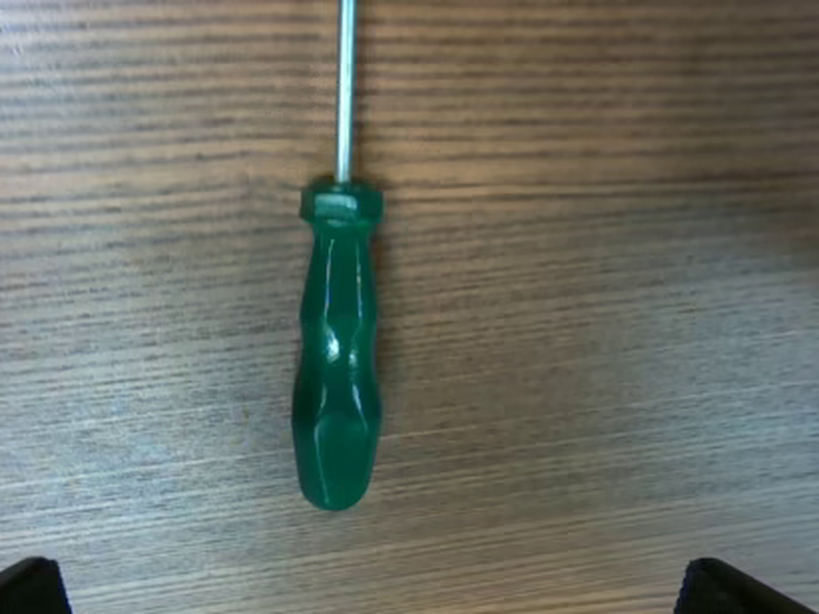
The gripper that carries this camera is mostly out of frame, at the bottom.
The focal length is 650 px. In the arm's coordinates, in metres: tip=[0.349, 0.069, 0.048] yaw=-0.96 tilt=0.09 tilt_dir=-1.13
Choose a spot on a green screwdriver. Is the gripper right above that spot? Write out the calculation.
Green screwdriver: pixel (343, 206)
Going straight down, the gripper lands at: (354, 427)
Offset right in the picture ≈ -0.002 m
Offset up in the picture ≈ 0.046 m
Picture right, in the arm's axes = (cos(yaw), sin(yaw)) = (cos(-0.96), sin(-0.96)) = (0.574, -0.819)
Picture up, in the arm's axes = (-sin(yaw), cos(yaw)) = (0.819, 0.574)
Move = offset right × picture right + offset up × picture up = -0.002 × (0.574, -0.819) + 0.046 × (0.819, 0.574) = (0.037, 0.028) m
Goal = tip + move = (0.349, 0.069) + (0.037, 0.028) = (0.386, 0.097) m
Length of the move = √(0.037² + 0.028²) = 0.046 m
Lined up (within 0.02 m)? 0.046 ≥ 0.02, so no
